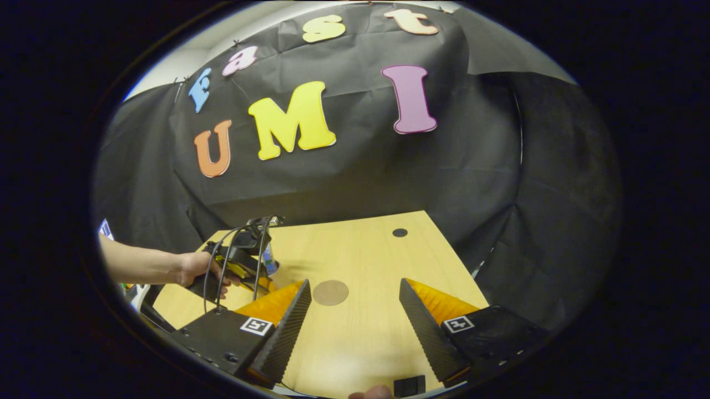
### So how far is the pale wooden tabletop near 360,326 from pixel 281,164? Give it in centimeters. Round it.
Approximately 71 centimeters.

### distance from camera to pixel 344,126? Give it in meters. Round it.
Its depth is about 0.60 meters.

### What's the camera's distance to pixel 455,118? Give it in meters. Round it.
I'd estimate 0.53 meters.

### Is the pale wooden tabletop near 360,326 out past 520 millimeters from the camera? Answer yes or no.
No

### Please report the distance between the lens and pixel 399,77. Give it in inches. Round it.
Somewhere near 19 inches.

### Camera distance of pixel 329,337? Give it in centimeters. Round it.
I'd say 28 centimeters.

